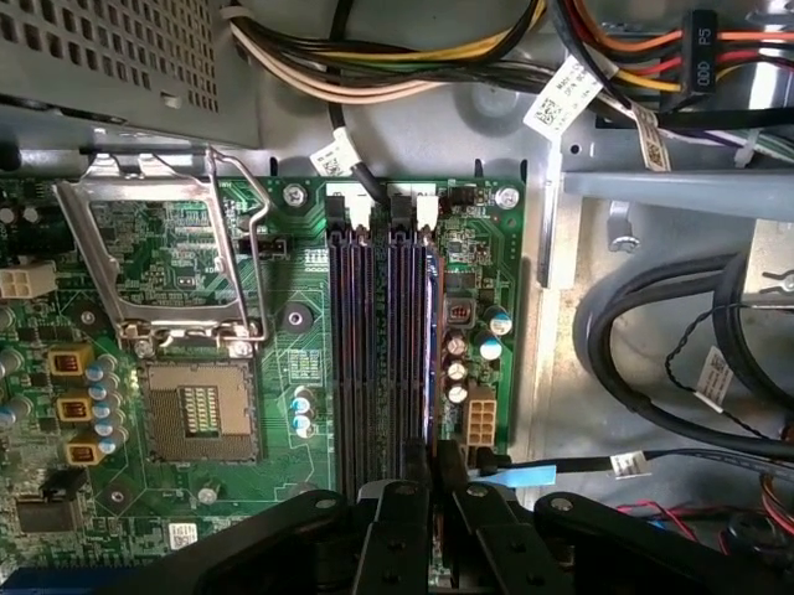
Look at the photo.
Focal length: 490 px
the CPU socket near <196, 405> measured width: 4.0cm.
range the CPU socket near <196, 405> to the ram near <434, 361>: 9.2cm.
